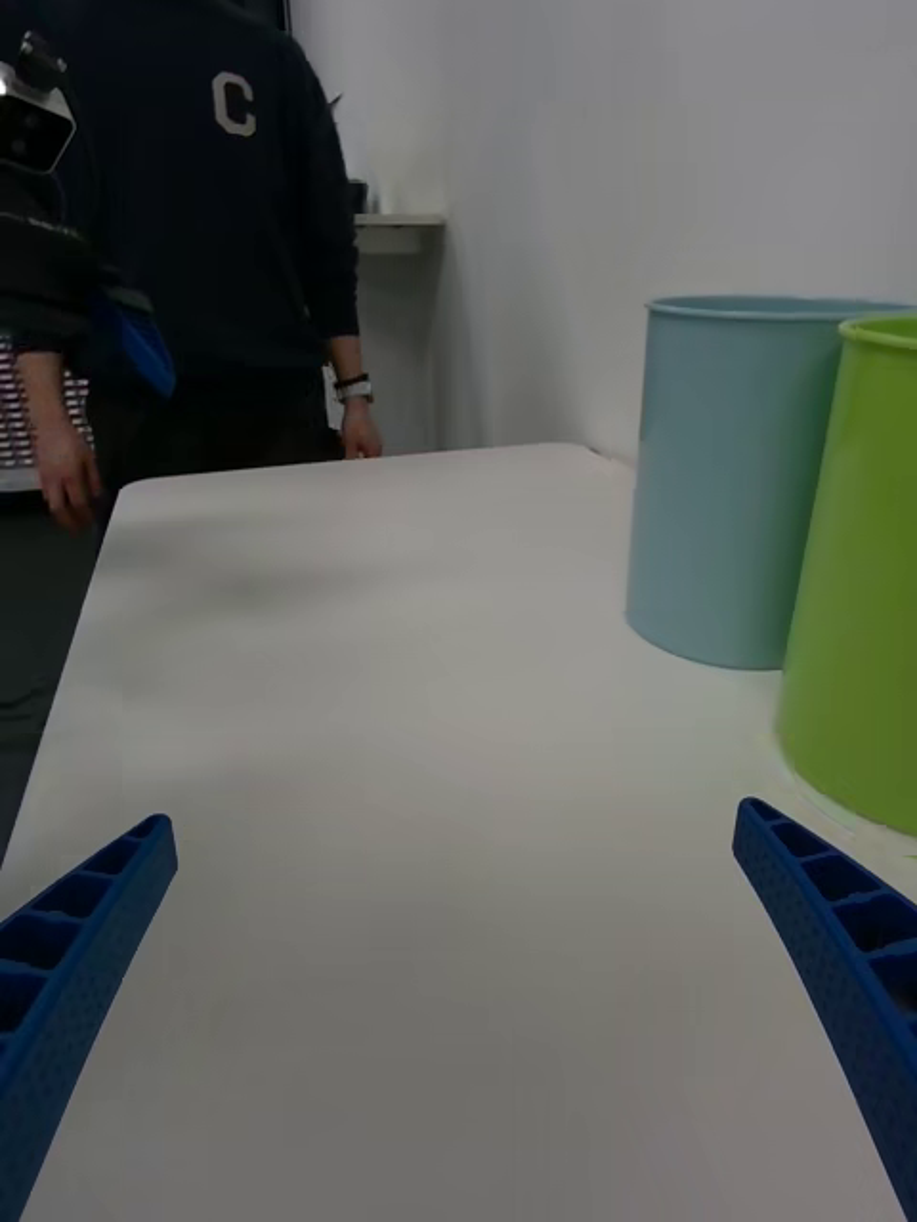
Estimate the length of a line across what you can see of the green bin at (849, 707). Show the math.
Real span ≈ 22.8 cm
Opposite edges: (847, 323), (847, 806)
Span in pixels = 806 - 323 = 483 px
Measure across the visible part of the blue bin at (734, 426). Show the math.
Real span ≈ 26.0 cm
Opposite edges: (745, 667), (775, 299)
Span in pixels = sqrt((775 - 745)^2 + (667 - 299)^2) = 369 px
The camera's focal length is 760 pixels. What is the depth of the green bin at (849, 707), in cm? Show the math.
Distance from the camera = focal length * real span / span in pixels = 760 * 22.8 / 483 = 35.9 cm
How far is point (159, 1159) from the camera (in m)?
0.23
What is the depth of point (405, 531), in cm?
73.7
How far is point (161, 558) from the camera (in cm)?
67.9
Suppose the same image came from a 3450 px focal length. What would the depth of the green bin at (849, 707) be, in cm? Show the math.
Distance from the camera = focal length * real span / span in pixels = 3450 * 22.8 / 483 = 162.9 cm
